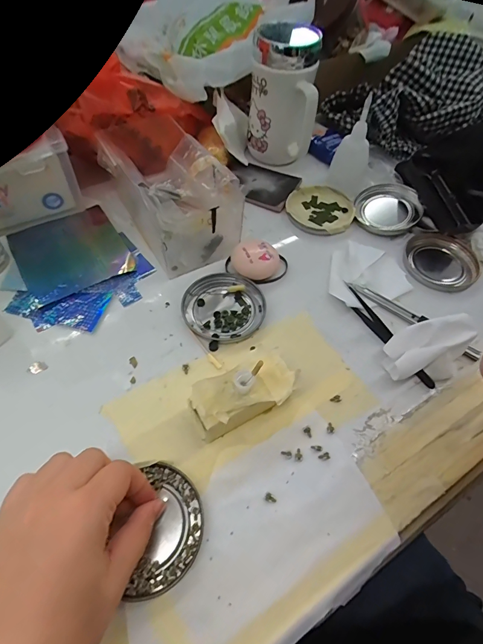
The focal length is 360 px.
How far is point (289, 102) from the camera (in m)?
0.404
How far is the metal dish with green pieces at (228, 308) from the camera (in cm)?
35.3
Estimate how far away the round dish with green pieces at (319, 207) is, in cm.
43.6
